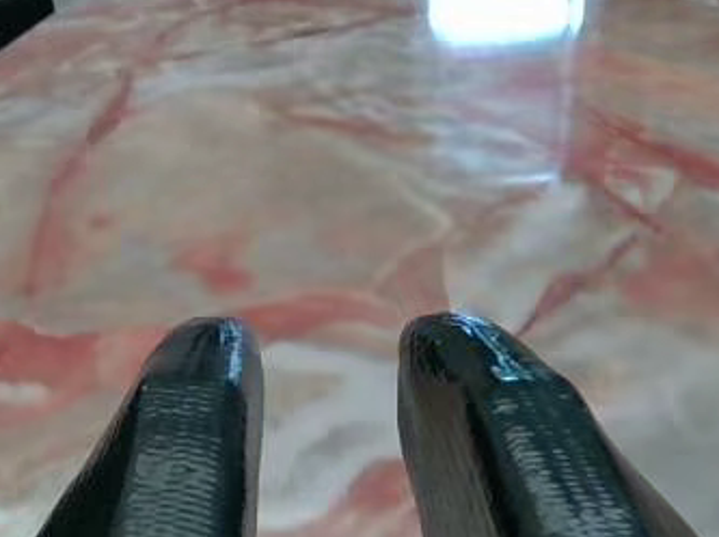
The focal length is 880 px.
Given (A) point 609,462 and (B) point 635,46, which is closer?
(A) point 609,462

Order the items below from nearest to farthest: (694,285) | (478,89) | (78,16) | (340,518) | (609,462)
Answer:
1. (609,462)
2. (340,518)
3. (694,285)
4. (478,89)
5. (78,16)

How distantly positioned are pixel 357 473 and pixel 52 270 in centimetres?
17.8

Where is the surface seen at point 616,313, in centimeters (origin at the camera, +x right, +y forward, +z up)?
(8.4, 29.8, -1.5)

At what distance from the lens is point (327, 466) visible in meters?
0.238

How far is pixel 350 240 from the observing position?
0.356 metres

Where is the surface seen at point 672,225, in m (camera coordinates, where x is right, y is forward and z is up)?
(0.119, 0.350, 0.016)

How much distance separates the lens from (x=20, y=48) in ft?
2.327

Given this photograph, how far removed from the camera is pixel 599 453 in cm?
7.0

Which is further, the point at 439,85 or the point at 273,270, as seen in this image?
the point at 439,85

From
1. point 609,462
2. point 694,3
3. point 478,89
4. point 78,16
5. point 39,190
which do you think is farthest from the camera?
point 78,16

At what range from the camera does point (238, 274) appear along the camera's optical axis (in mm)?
337

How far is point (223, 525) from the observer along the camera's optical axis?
0.063m

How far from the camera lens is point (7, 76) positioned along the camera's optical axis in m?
0.635

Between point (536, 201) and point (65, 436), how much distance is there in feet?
0.703

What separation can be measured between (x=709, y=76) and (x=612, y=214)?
19.0cm

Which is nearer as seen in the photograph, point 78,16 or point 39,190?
point 39,190

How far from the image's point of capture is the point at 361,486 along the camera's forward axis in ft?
0.760

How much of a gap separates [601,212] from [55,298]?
21.8 cm

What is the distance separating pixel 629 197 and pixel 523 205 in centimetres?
4.3

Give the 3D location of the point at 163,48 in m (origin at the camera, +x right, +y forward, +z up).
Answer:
(-0.149, 0.662, 0.167)

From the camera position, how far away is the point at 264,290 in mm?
325

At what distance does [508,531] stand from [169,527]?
0.96 inches
